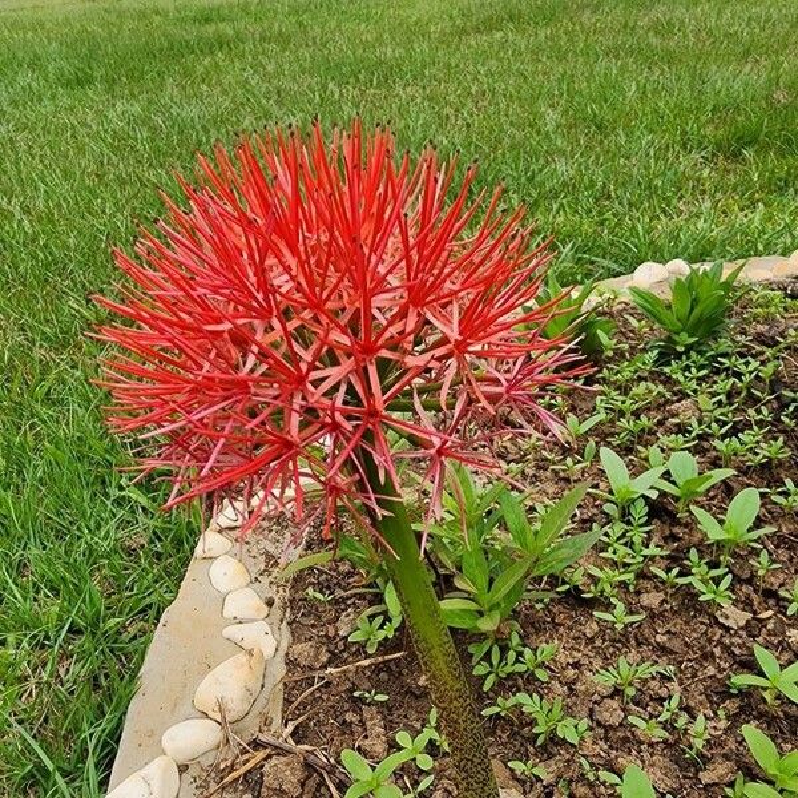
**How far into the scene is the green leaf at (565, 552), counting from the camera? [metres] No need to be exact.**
0.81 metres

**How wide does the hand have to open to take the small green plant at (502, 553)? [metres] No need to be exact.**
0.11 metres

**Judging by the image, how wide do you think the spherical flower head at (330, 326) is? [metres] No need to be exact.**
0.20 metres

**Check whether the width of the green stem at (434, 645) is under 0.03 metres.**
yes

